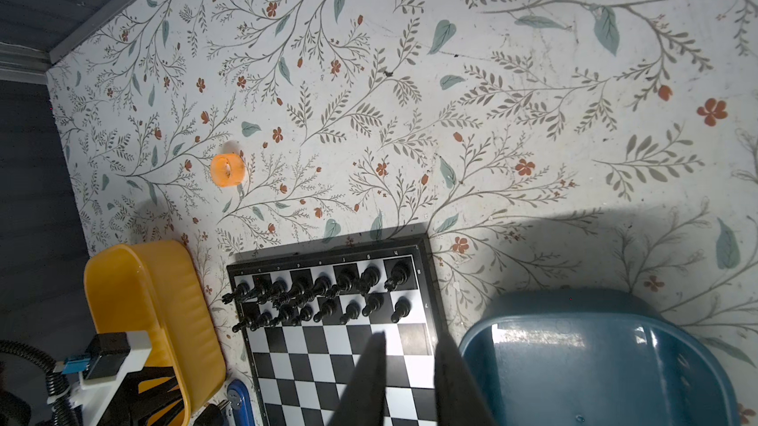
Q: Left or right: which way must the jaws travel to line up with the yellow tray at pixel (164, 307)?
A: Left.
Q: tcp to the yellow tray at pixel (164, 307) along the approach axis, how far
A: 213mm.
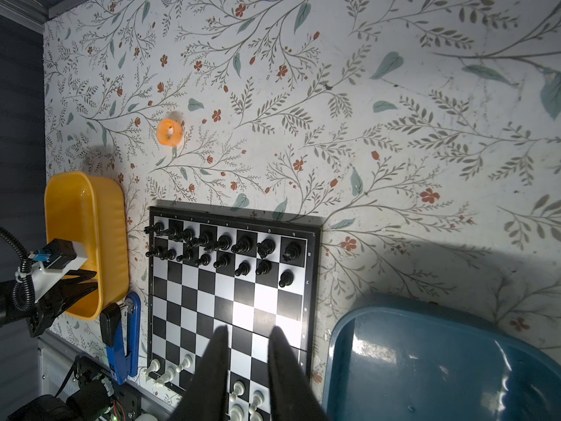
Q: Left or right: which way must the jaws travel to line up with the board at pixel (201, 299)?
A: Left.
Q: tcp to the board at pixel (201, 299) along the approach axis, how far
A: 196mm.
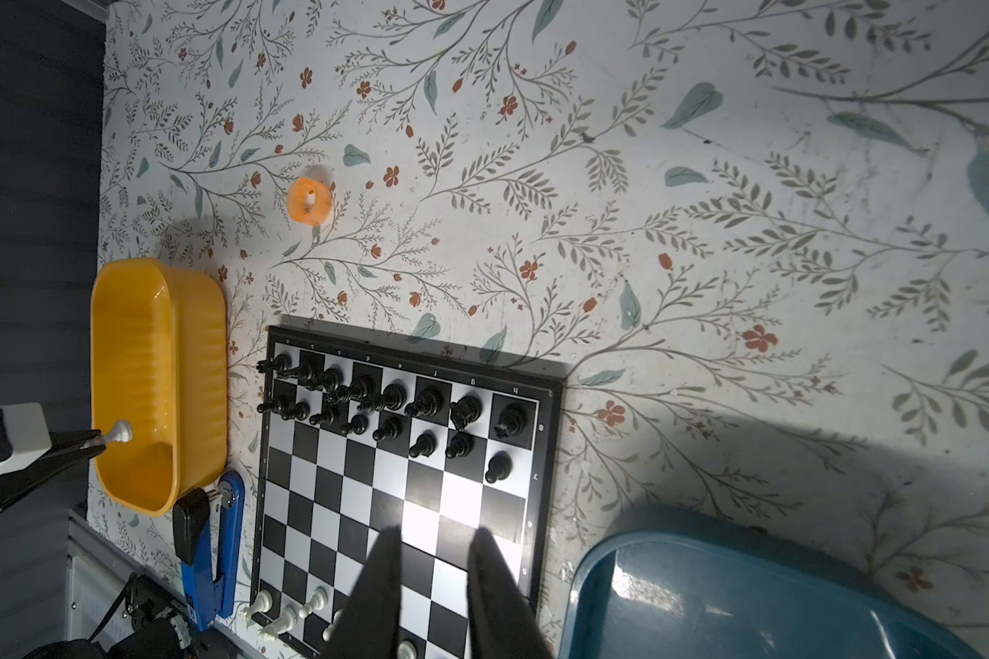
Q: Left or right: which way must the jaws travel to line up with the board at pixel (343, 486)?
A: Left.
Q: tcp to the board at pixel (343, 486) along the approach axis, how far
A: 190mm.
